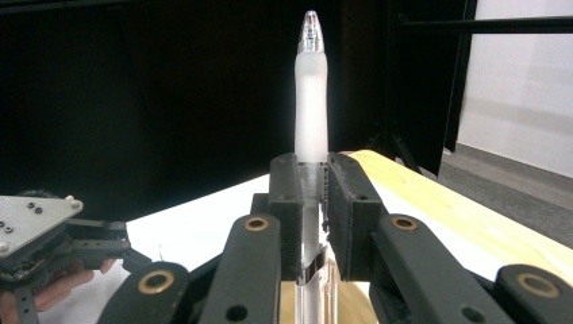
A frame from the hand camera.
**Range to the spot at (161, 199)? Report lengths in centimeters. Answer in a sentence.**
The distance from the camera to the spot at (161, 199) is 115.7 cm.

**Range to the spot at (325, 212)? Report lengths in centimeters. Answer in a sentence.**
The distance from the camera to the spot at (325, 212) is 9.1 cm.

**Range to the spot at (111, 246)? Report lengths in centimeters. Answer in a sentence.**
The distance from the camera to the spot at (111, 246) is 28.0 cm.

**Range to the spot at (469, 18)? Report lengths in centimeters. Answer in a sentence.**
The distance from the camera to the spot at (469, 18) is 133.5 cm.

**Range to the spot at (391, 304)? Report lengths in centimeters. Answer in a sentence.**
The distance from the camera to the spot at (391, 304) is 6.3 cm.

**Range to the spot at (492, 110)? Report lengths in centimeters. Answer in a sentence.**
The distance from the camera to the spot at (492, 110) is 148.0 cm.

